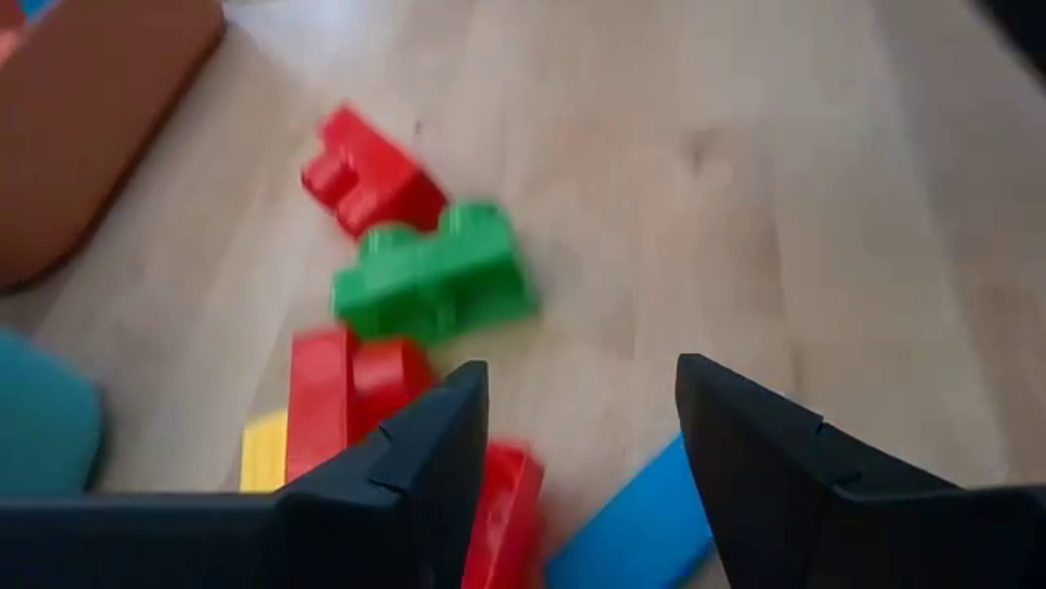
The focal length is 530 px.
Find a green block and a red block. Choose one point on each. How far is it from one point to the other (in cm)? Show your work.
Green block: pixel (433, 285), depth ~ 16.9 cm
Red block: pixel (507, 526), depth ~ 11.9 cm
Gap across the image ~ 6.1 cm
Depth gap = 16.9 - 11.9 = 5.0 cm
Straight-line distance = sqrt(gap across the image**2 + depth gap**2) = sqrt(6.1**2 + 5.0**2) = 7.9 cm
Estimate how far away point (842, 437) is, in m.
0.070
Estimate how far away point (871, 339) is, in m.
0.153
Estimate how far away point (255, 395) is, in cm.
20.0
